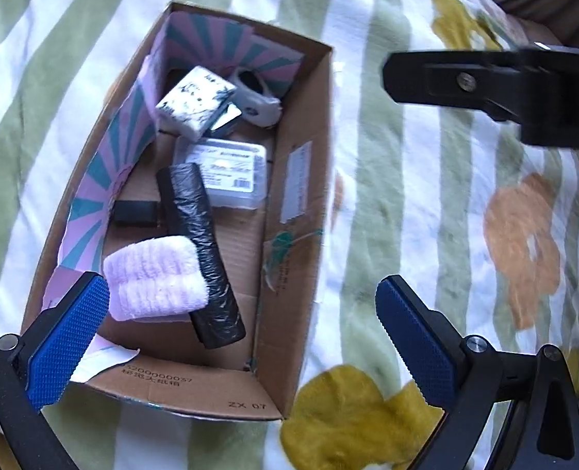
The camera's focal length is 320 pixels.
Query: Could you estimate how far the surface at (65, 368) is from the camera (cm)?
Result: About 6.9 centimeters from the camera.
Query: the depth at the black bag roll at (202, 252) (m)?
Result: Roughly 0.250 meters from the viewpoint.
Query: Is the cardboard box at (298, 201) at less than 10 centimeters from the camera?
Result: no
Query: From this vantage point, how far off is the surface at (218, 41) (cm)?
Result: Around 27.9 centimeters.
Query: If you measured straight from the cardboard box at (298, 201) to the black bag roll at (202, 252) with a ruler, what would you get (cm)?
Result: About 9.0 centimeters.
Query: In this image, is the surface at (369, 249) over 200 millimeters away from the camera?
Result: yes
